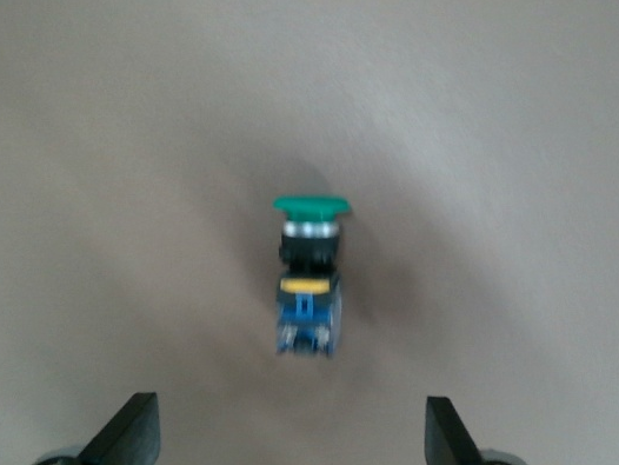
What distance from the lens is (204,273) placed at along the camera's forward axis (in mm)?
262

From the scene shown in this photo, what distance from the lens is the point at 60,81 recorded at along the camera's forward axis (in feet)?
0.858

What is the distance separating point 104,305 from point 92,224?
0.049 meters

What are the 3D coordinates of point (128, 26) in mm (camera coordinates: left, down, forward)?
(98, -112, 252)

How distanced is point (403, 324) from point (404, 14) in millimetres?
161

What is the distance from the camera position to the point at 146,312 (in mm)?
271

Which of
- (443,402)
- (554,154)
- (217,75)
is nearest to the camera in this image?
(443,402)

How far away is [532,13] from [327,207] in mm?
139

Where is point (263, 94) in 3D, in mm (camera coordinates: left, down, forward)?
(25, -73, 245)

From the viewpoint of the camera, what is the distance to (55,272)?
277mm

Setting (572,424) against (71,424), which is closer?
(572,424)

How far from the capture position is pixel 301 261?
224mm

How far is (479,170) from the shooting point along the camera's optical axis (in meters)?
0.232

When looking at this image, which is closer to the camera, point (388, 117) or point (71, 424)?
point (388, 117)

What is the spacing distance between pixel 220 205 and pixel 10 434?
0.210 meters

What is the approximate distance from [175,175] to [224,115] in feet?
0.142

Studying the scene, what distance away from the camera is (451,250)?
0.239m

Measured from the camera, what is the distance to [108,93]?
10.16 inches

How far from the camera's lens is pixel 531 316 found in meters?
0.236

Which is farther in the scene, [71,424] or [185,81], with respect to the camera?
[71,424]

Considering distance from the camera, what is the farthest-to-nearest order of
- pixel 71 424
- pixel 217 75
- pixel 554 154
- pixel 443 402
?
pixel 71 424 > pixel 217 75 > pixel 554 154 > pixel 443 402

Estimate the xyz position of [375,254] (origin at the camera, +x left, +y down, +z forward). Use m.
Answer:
(-0.036, 0.012, 0.246)

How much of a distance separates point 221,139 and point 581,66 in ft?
0.613
